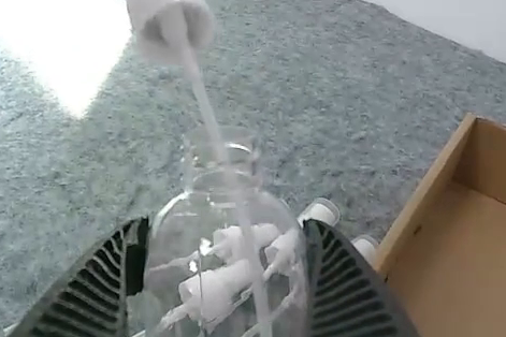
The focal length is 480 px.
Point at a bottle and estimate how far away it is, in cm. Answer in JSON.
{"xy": [203, 326], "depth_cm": 11.8}
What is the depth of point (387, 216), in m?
0.361
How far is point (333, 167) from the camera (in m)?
0.390
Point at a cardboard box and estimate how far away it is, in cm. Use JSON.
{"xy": [479, 251], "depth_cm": 32.5}
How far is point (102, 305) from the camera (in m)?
0.095
